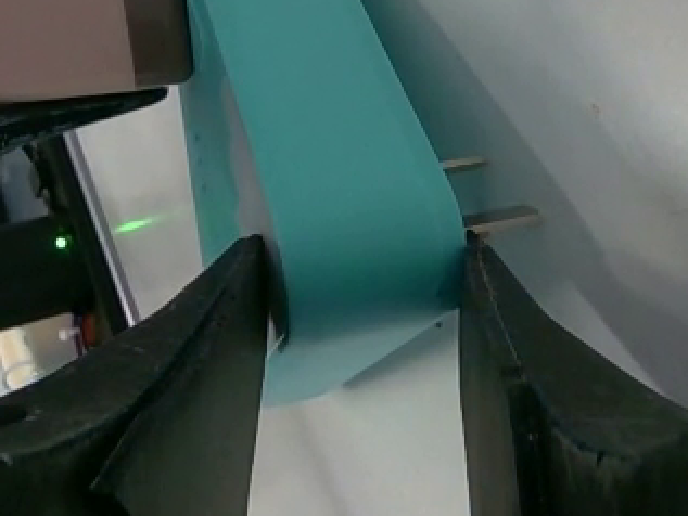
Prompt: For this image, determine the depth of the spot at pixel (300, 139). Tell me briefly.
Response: Roughly 5.6 in.

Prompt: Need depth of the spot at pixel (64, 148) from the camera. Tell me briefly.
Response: Roughly 21.5 in from the viewpoint.

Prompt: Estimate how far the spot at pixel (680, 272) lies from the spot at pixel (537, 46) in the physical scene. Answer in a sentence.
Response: The distance is about 1.8 in.

